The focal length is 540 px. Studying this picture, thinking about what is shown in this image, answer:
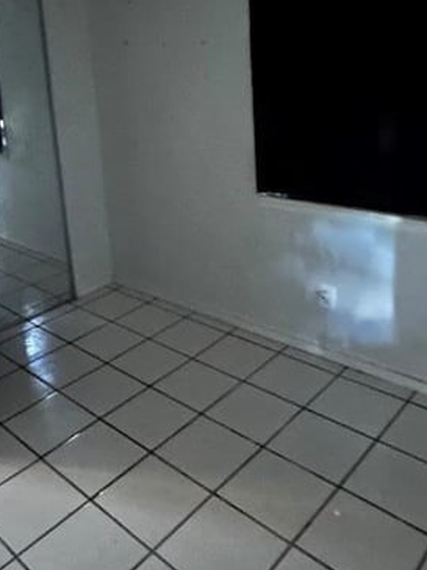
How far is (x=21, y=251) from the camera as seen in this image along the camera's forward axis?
3468 mm

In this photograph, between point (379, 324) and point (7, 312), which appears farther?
point (7, 312)

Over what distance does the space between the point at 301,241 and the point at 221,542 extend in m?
1.31

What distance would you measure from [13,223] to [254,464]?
7.19 feet

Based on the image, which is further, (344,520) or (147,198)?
(147,198)

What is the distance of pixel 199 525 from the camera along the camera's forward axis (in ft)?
6.31

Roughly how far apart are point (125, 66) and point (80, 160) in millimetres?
650

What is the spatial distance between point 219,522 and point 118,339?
123cm

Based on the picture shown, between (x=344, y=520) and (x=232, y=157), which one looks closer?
(x=344, y=520)

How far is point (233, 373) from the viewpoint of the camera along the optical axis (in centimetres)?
268

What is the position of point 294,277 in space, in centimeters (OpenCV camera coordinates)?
(36, -7, 274)

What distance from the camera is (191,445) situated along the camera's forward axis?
7.36 feet

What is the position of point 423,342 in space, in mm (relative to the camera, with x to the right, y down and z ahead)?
(826, 192, 2479)

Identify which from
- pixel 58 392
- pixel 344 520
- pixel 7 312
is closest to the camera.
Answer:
pixel 344 520

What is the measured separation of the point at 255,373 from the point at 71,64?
196 cm

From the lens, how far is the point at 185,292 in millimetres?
3233

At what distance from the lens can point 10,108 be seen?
301 cm

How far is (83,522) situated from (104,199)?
1993 mm

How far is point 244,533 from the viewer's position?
190 cm

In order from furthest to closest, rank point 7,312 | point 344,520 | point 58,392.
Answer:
point 7,312, point 58,392, point 344,520

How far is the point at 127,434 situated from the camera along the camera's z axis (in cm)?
229

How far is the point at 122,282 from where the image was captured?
140 inches

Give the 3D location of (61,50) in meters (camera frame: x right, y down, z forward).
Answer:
(-0.88, -1.35, 2.84)
